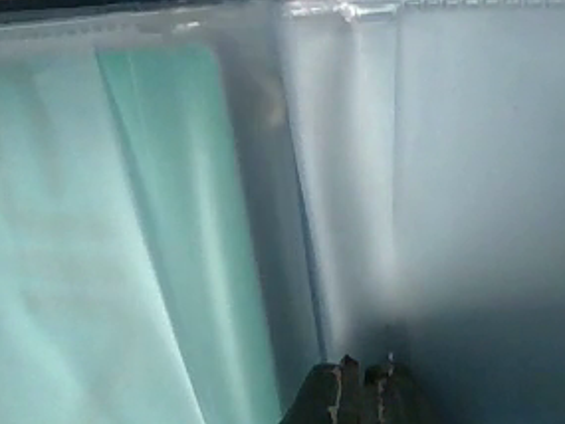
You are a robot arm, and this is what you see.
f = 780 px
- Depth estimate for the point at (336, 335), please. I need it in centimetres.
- 9.5 centimetres
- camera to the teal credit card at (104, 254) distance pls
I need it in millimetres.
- 104 millimetres
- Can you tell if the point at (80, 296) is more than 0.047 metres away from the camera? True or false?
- true
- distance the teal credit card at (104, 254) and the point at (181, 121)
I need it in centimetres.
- 2.4 centimetres
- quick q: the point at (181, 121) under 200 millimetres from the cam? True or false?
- true
